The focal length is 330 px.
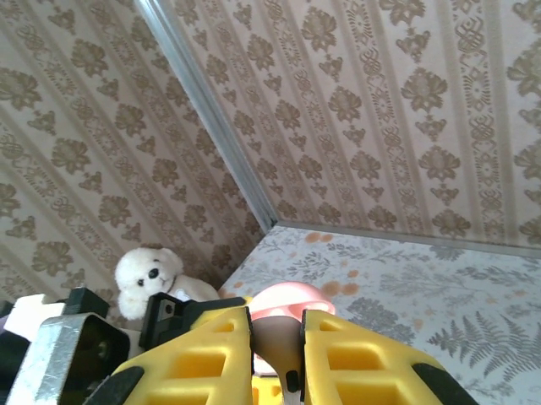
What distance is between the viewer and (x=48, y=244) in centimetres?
60.6

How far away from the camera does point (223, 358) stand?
0.069 meters

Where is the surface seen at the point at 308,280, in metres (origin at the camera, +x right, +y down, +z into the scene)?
(0.075, 0.166, 0.701)

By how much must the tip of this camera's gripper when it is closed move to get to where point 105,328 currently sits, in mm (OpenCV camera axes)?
(-81, 24, 62)

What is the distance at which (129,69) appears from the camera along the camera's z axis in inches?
27.37

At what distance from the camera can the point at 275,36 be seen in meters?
0.600

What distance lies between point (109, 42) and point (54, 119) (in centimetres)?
19.6

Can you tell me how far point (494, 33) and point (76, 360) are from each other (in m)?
0.533

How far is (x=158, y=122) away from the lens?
747 millimetres

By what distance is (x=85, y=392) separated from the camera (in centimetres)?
13.7

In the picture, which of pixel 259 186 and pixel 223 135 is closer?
pixel 223 135

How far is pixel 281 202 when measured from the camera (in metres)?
0.920

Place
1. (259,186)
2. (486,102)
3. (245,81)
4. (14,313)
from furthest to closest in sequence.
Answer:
(259,186) → (245,81) → (486,102) → (14,313)

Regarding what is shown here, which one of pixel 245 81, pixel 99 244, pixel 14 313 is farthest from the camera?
pixel 245 81

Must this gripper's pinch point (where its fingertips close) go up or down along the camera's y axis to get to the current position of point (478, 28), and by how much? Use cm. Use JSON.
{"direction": "up", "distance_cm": 25.9}

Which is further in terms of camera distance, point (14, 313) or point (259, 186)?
point (259, 186)

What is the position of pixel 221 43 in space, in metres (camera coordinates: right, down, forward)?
(-0.107, -0.333, 0.687)

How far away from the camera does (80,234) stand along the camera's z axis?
0.645m

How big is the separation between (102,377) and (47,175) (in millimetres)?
578

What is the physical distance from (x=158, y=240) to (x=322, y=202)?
401 millimetres

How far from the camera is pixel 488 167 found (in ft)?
1.711

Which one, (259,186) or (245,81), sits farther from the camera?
(259,186)

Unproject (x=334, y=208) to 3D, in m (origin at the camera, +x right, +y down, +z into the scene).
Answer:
(0.150, 0.016, 0.807)

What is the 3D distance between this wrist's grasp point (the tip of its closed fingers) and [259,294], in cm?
7.4

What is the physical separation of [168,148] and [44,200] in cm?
27.3

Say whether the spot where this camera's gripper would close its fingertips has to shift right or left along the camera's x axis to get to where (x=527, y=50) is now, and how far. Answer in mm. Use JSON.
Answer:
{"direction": "right", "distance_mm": 313}

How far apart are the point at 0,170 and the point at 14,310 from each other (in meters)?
0.523
